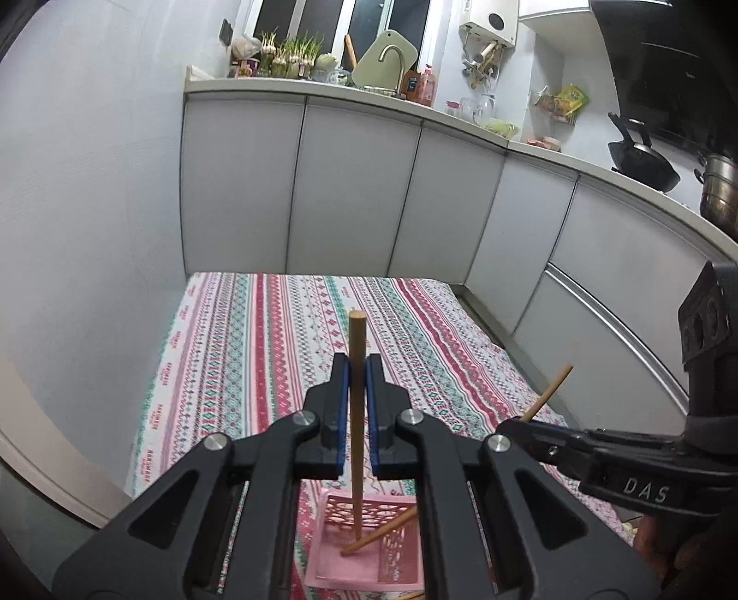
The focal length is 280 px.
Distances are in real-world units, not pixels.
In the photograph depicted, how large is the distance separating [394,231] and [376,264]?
13.5 cm

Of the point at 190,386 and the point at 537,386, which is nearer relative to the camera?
the point at 190,386

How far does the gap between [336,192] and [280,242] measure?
242mm

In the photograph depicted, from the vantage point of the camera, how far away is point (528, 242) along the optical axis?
836mm

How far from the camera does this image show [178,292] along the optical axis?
2.505ft

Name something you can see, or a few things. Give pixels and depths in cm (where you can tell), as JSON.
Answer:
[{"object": "wooden chopstick", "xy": [355, 332], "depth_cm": 10.7}, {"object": "wok", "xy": [643, 161]}, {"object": "striped patterned cloth", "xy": [276, 351], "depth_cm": 37.8}, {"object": "pot", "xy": [719, 189]}, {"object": "pink perforated basket", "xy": [401, 558]}, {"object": "wall", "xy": [92, 207]}]

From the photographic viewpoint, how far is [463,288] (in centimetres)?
118.2

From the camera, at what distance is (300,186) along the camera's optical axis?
80.8 cm

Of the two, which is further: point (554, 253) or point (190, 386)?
point (554, 253)

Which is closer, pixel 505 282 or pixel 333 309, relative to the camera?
pixel 333 309

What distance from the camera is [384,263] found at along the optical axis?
1030mm

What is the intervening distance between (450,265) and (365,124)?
640 millimetres

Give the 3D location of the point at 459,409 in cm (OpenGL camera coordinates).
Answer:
(13.9, -15.7, -34.8)

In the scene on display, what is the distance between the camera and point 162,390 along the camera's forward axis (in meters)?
0.267

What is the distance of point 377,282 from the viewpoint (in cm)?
60.4

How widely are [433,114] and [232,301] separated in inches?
31.94

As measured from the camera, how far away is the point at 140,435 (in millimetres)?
208

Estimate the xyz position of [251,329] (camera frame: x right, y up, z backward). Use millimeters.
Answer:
(-159, -53, -401)
